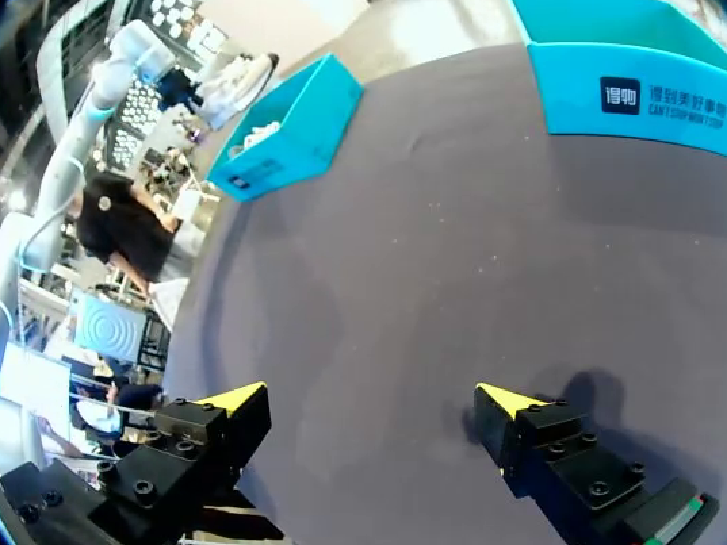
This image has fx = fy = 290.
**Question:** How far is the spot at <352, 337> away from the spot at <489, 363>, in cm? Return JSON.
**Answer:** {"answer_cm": 17.6}

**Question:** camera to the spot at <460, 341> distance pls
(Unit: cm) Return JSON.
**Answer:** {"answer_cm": 27.7}

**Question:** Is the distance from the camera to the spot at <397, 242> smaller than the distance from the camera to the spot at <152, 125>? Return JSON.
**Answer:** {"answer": true}

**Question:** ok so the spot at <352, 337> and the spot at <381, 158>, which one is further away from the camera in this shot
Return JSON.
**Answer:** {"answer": "spot at <381, 158>"}

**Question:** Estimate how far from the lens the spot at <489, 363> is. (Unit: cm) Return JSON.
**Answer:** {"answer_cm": 25.1}

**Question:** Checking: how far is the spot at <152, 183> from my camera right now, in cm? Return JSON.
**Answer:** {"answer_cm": 524.1}

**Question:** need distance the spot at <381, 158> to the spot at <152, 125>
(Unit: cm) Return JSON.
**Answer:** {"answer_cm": 737.9}

